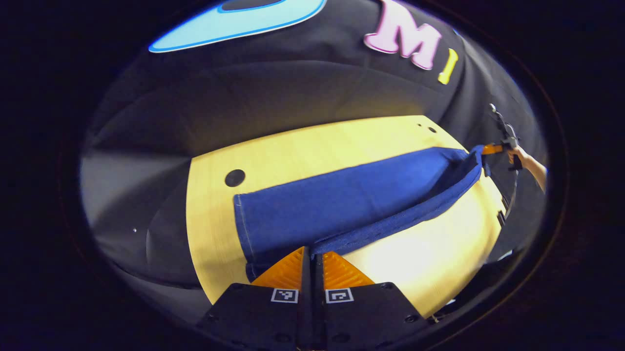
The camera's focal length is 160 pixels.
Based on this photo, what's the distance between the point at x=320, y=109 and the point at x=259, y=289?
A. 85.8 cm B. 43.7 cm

B

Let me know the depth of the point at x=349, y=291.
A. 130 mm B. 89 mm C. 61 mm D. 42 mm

C

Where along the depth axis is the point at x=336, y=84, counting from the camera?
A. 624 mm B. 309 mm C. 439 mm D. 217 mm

B

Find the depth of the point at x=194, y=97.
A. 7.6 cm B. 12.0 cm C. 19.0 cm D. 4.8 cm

C

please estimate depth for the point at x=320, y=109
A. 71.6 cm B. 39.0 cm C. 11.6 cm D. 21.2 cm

B

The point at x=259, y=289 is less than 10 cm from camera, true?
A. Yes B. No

A

